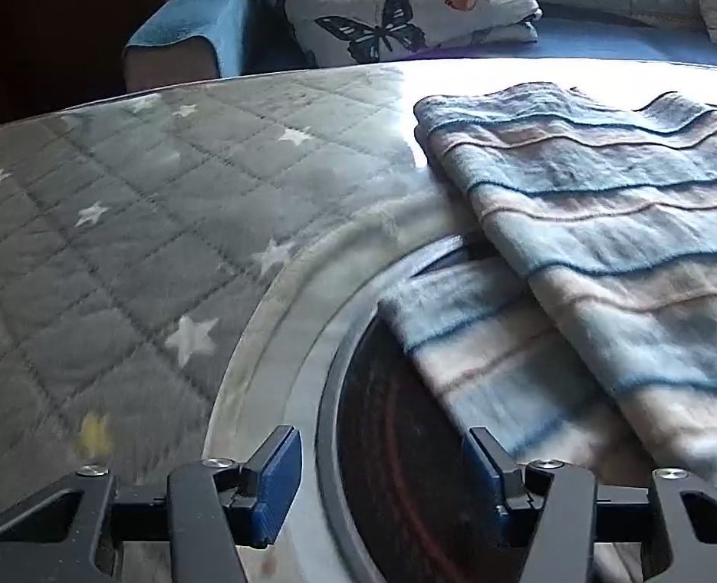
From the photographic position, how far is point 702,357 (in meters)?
0.191

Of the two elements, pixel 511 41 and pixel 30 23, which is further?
pixel 30 23

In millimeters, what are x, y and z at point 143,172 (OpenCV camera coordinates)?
(-138, -76, 343)

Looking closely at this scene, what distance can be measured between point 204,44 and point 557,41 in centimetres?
91.5

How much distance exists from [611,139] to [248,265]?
21.6cm

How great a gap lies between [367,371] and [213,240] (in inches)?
4.55

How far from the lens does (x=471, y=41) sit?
1.274m

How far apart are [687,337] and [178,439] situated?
0.200 meters

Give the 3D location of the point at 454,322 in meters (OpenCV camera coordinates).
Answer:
(0.038, 0.012, 0.227)

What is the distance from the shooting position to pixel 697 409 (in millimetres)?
167

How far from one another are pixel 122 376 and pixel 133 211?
4.90 inches

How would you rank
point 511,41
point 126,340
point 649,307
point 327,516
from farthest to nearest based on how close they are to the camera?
point 511,41 → point 126,340 → point 649,307 → point 327,516

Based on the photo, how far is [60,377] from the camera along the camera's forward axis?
0.736 ft

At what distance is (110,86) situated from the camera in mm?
1963

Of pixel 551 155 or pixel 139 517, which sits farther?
pixel 551 155

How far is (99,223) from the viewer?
12.07 inches

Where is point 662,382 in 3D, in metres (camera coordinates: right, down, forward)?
(0.103, 0.031, 0.173)

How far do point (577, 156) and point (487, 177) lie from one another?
2.43 inches

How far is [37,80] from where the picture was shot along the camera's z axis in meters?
1.938

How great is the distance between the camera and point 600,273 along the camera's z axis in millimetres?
223

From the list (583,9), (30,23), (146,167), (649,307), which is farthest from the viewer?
(30,23)

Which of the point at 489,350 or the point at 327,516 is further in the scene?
the point at 489,350

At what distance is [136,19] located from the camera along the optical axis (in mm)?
1789
